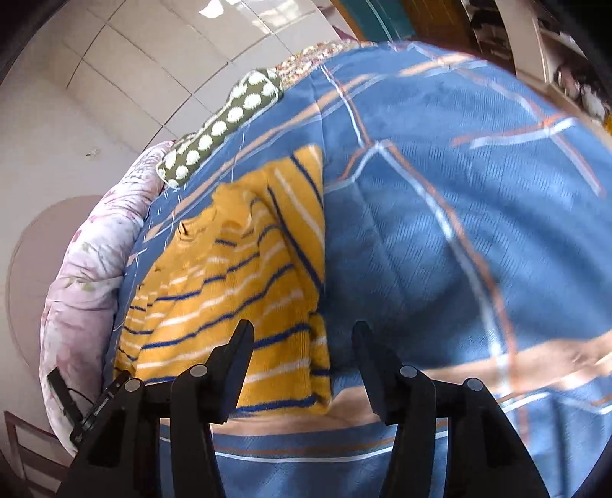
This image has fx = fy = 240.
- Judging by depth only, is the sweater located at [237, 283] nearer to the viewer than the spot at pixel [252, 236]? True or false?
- true
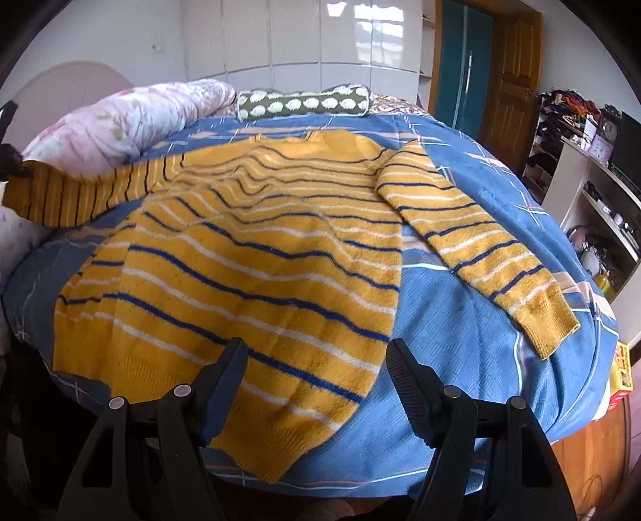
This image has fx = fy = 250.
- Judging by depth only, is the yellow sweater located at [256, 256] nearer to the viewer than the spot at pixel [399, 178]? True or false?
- true
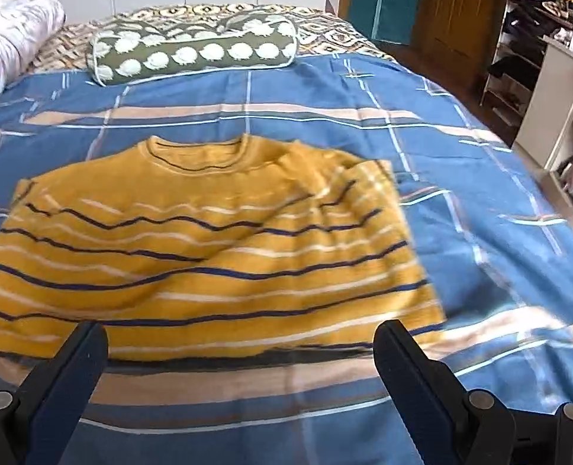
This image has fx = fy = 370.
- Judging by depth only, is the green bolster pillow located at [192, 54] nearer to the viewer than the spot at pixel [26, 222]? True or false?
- false
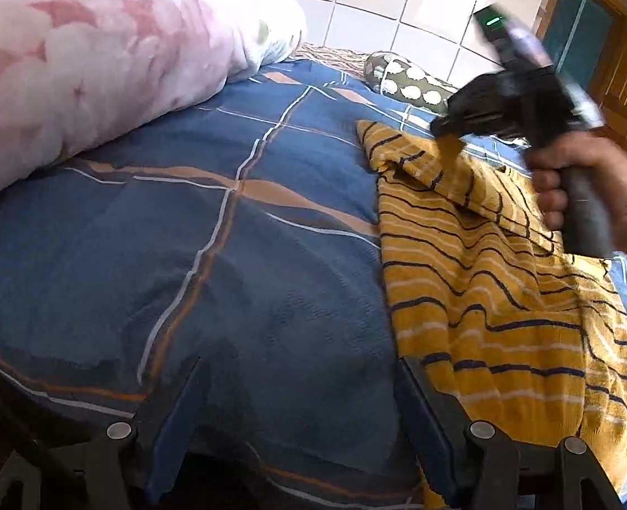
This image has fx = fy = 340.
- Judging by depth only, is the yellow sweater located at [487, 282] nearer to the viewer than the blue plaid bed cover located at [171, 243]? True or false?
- false
